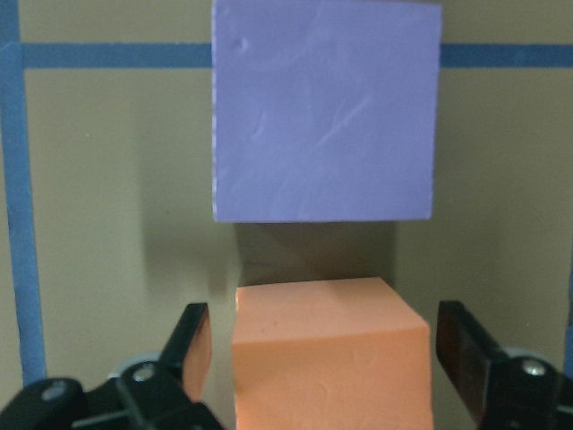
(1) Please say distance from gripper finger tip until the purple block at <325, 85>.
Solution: approximately 3.4in
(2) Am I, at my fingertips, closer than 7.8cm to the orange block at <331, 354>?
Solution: yes
